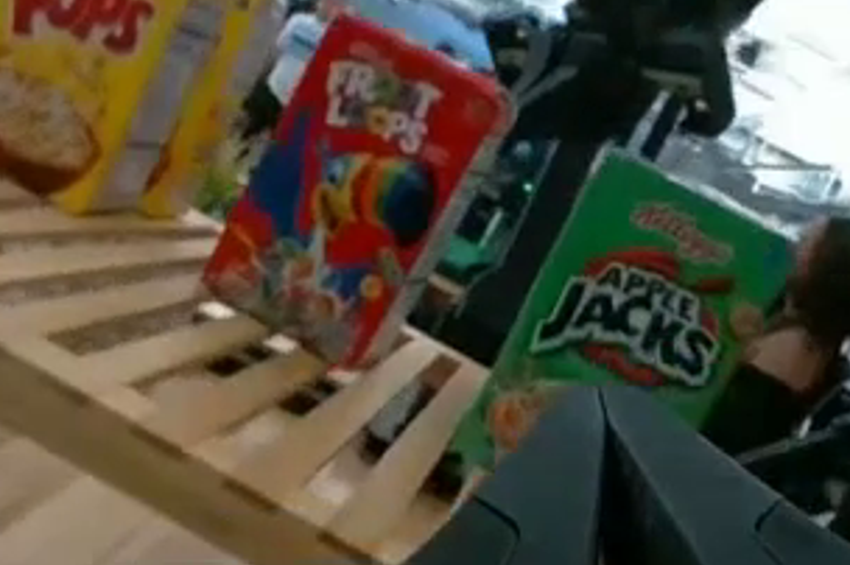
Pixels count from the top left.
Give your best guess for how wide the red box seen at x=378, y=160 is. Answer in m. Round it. About 0.08 metres across.
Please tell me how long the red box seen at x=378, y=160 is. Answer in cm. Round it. My estimate is 12 centimetres.
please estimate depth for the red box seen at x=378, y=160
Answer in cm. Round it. Close to 34 centimetres.
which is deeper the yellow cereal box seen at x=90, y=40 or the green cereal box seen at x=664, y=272 That would be the yellow cereal box.
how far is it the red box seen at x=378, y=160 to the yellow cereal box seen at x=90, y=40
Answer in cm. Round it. Just about 13 centimetres.
